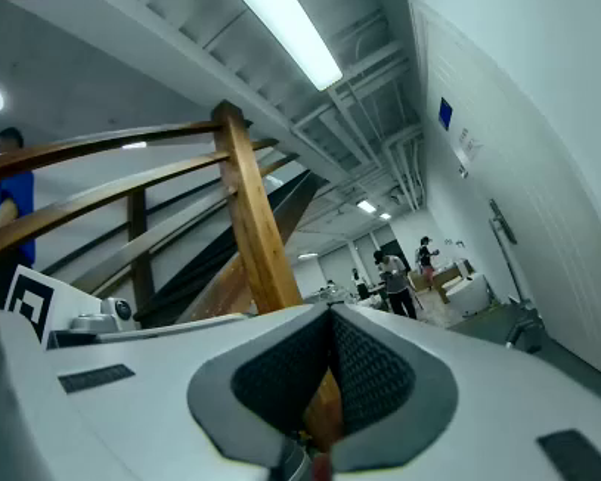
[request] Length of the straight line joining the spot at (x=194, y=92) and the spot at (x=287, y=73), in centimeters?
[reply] about 71 centimeters
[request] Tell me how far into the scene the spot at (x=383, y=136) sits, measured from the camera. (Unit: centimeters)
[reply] about 219 centimeters
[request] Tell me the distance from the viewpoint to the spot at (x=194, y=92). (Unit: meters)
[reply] about 1.11 meters
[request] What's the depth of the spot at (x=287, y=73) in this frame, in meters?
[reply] about 1.38 meters
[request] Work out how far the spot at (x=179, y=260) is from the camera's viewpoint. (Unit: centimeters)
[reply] about 222 centimeters
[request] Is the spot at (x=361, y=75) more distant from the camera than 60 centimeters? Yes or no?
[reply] yes
